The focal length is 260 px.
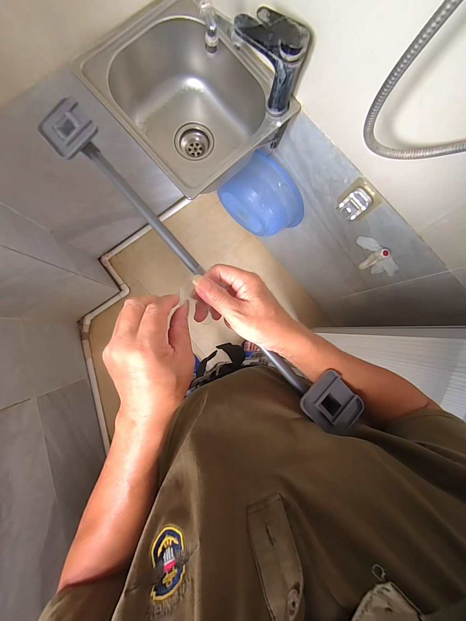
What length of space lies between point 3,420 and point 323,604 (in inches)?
37.74

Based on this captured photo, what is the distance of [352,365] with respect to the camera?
1.044ft

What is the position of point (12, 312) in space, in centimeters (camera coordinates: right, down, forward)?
(-73.3, 0.8, 87.3)

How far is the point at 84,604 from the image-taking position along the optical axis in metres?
0.234

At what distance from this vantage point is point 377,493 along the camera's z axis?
0.658ft

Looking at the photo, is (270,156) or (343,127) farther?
(270,156)

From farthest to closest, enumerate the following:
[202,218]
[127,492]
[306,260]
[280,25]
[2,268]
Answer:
[202,218] > [306,260] > [2,268] > [280,25] > [127,492]

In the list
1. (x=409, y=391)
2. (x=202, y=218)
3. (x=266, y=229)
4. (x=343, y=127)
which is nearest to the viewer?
(x=409, y=391)

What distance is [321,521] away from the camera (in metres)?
0.195

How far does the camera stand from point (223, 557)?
187 mm

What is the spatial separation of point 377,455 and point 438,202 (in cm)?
50.9

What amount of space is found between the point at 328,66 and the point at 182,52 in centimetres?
39.6

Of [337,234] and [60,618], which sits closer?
[60,618]

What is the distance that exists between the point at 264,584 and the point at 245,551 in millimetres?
24

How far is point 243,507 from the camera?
0.220 meters

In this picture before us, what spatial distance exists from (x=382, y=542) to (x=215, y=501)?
12.4 cm

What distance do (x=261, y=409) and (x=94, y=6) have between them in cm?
81.2

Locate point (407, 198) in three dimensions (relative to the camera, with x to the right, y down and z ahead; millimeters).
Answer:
(365, -233, 547)

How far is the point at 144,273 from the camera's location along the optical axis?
4.501 ft

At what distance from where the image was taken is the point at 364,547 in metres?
0.174

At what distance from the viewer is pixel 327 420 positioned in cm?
29.4

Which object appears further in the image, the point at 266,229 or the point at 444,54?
the point at 266,229

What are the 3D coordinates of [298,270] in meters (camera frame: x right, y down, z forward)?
(0.314, -0.193, 1.254)
